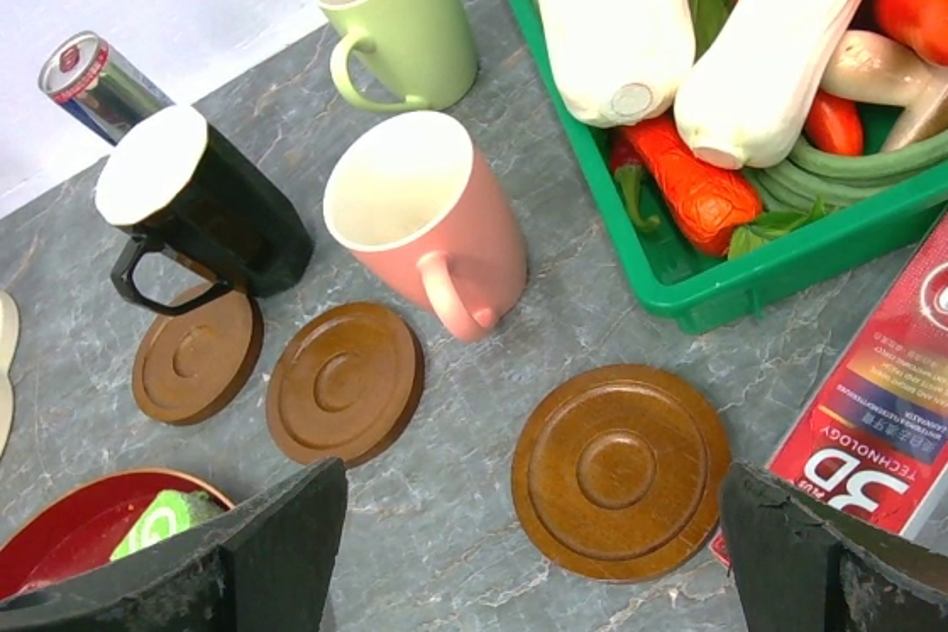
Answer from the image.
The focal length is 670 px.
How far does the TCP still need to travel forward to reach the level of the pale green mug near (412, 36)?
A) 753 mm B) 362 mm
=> B
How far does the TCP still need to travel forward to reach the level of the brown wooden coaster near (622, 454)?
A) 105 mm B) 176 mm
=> A
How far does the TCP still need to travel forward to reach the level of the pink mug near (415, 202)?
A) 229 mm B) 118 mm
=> A
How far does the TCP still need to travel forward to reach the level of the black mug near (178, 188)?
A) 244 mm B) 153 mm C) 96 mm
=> A
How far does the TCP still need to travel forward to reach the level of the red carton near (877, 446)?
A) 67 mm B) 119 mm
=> A
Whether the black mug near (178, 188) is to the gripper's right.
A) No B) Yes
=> A
